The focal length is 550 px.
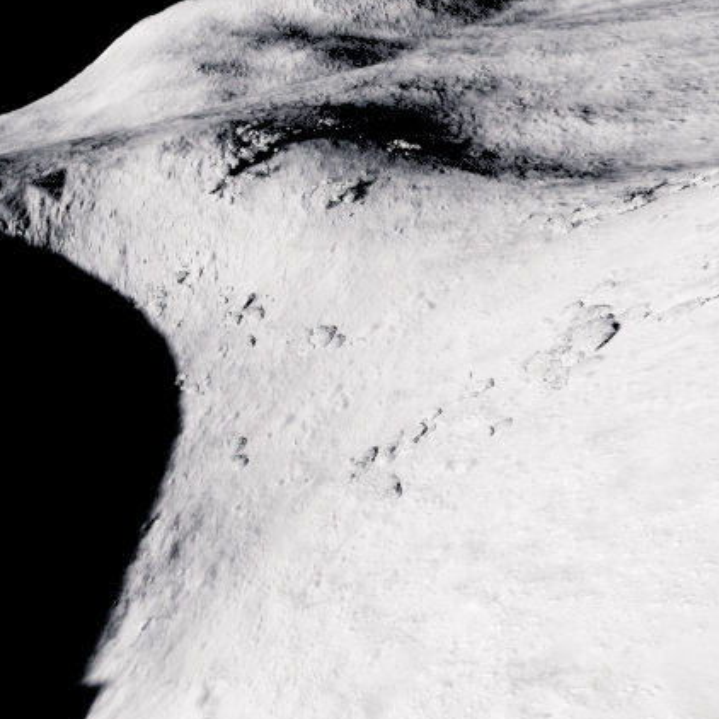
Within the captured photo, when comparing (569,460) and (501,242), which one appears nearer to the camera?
(569,460)

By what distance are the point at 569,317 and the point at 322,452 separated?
1186 cm

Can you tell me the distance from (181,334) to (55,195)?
1038 inches

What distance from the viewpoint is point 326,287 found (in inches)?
1651

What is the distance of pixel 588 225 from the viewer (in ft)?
94.7

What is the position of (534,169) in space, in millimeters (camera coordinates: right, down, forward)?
(14625, -15984, 49618)

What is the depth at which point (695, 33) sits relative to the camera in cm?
7779

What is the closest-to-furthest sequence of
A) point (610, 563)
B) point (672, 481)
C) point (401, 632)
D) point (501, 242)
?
point (610, 563)
point (672, 481)
point (401, 632)
point (501, 242)

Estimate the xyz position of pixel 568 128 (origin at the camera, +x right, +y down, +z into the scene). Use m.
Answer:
(21.04, -23.37, 60.25)

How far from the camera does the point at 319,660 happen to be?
453 inches

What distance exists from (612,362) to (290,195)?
42.2 metres

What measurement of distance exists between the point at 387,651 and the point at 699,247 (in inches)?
602

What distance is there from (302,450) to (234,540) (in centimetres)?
604

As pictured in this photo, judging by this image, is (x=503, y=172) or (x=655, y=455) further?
(x=503, y=172)

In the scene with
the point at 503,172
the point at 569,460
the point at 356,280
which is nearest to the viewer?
the point at 569,460

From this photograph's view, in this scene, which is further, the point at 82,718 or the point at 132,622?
the point at 132,622

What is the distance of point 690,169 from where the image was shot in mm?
35033

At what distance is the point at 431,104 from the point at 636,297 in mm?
66252

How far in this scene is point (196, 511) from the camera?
25.4 m

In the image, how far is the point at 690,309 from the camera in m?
14.2

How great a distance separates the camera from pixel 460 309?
29.4 meters

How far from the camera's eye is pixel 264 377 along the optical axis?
36.2 metres

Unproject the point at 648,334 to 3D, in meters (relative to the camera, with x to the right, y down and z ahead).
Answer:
(7.27, -0.56, 14.69)
